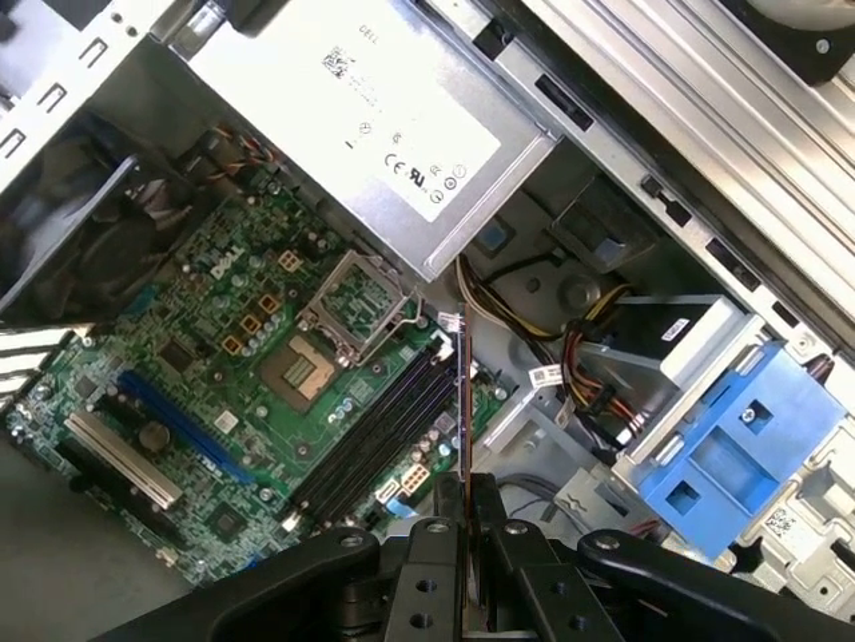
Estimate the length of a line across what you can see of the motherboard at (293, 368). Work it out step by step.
Actual size ≈ 25.1 cm
Opposite edges: (143, 540), (384, 264)
Size in the image = sqrt((384 - 143)^2 + (540 - 264)^2) = 366 px
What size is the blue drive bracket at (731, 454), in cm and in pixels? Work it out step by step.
Actual size ≈ 8.1 cm
Opposite edges: (668, 523), (806, 373)
Size in the image = sqrt((806 - 668)^2 + (523 - 373)^2) = 204 px
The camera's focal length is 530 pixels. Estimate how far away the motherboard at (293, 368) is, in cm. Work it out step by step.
Distance = focal length * actual size / size in the image = 530 * 25.1 / 366 = 36.3 cm
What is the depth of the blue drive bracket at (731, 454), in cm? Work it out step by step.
Distance = focal length * actual size / size in the image = 530 * 8.1 / 204 = 21.0 cm
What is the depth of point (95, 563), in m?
0.322
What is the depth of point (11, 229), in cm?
21.0
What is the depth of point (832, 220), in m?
0.367
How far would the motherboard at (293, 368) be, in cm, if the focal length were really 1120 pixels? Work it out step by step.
Distance = focal length * actual size / size in the image = 1120 * 25.1 / 366 = 76.8 cm
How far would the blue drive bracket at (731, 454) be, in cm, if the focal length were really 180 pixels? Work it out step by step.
Distance = focal length * actual size / size in the image = 180 * 8.1 / 204 = 7.1 cm
